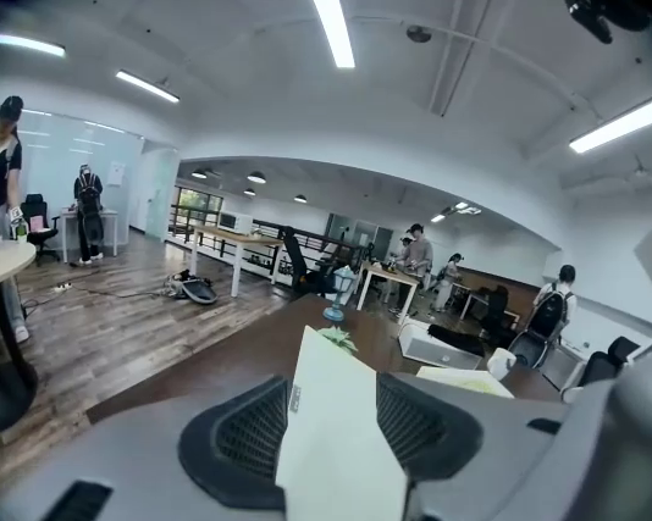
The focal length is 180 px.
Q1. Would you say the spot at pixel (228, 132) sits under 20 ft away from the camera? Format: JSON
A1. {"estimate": true}

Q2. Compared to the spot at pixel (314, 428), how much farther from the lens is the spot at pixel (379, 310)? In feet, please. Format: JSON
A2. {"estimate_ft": 9.5}

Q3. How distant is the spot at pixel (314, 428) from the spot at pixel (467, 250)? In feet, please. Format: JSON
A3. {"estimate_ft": 17.1}

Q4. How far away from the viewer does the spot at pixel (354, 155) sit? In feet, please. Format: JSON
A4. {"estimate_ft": 8.6}

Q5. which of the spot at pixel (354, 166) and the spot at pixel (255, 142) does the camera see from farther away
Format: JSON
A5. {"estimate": "spot at pixel (255, 142)"}

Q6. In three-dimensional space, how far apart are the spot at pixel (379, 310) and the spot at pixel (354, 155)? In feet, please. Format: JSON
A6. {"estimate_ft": 8.3}

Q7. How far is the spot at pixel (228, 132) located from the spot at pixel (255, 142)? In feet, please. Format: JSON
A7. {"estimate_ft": 2.7}

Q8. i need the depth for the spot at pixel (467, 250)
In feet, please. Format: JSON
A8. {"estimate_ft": 12.9}

